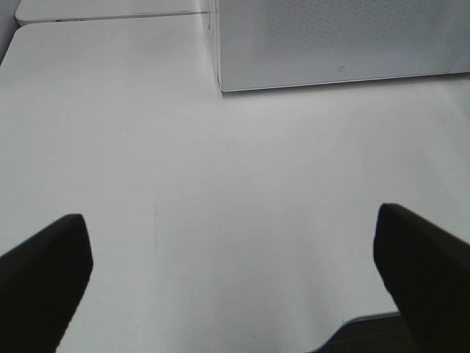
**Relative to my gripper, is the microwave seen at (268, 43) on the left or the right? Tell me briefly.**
Right, that's it.

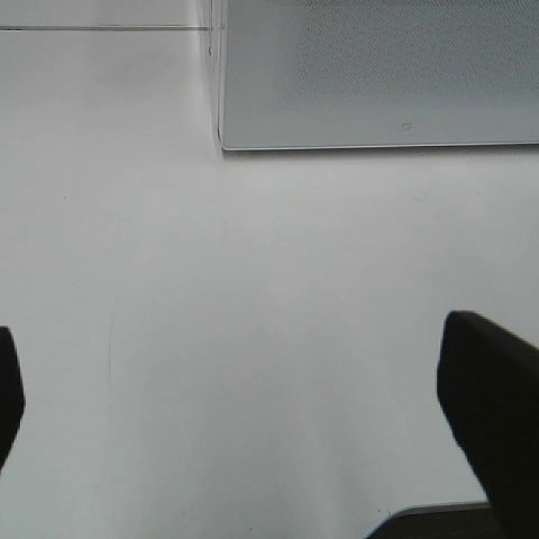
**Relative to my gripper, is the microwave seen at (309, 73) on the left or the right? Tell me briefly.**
Right, that's it.

